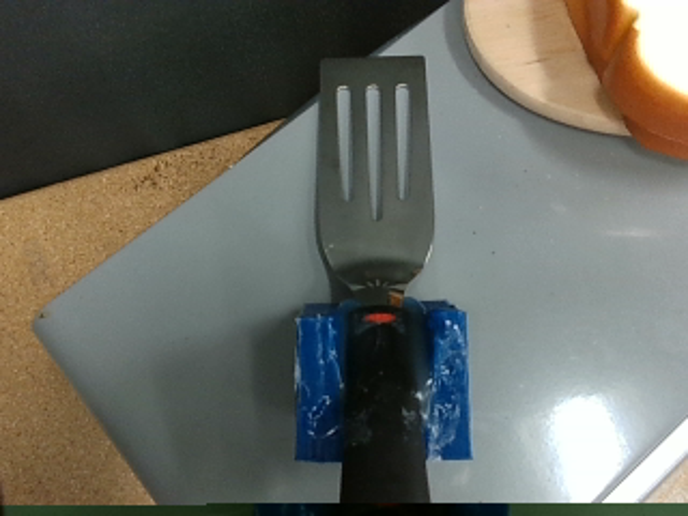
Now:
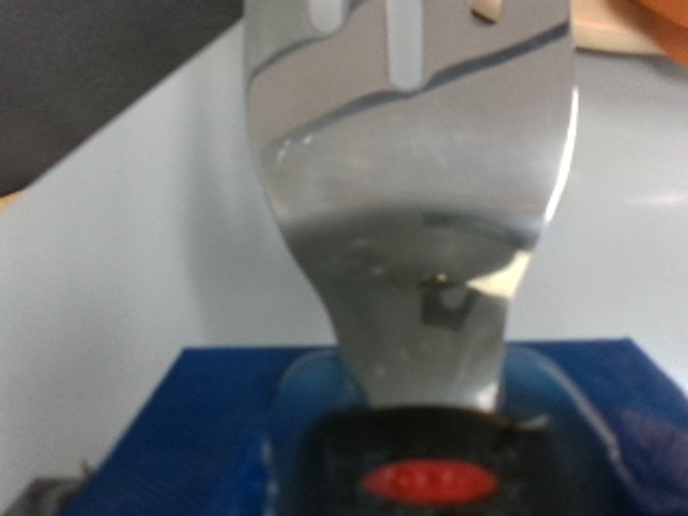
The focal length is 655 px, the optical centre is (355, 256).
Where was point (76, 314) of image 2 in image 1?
[222, 293]
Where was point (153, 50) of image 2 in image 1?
[214, 70]
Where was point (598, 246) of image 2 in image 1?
[584, 268]
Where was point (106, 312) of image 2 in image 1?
[244, 293]
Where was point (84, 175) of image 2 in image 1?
[227, 195]
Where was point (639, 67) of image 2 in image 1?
[619, 145]
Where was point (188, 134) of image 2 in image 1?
[301, 170]
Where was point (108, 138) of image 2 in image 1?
[244, 169]
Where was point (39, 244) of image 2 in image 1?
[195, 242]
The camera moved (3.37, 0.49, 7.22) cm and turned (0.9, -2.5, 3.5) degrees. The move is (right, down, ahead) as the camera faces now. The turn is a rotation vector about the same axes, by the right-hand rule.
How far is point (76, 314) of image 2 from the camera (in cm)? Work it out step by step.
Match in image 1: (222, 293)
Lens distortion: small
With the camera's turn undone = (222, 293) rotated by (-0.9, 2.5, -3.5) degrees = (254, 310)
Disparity in x = 254 - 76 = 178 px
Pixels from centre = 254 - 355 = -101 px
Depth = (focal length * move right - pixels from centre * move ahead) / disparity = (655 * 3.37 - (-101) * 7.22) / 178 = (2207.35 - (-729.22)) / 178 = 2936.57 / 178 = 16.5 cm
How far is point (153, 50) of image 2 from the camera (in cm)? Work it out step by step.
Match in image 1: (214, 70)
Lens distortion: small
With the camera's turn undone = (214, 70) rotated by (-0.9, 2.5, -3.5) degrees = (234, 91)
Disparity in x = 234 - 153 = 81 px
Pixels from centre = 234 - 355 = -121 px
Depth = (focal length * move right - pixels from centre * move ahead) / disparity = (655 * 3.37 - (-121) * 7.22) / 81 = (2207.35 - (-873.62)) / 81 = 3080.97 / 81 = 38.0 cm
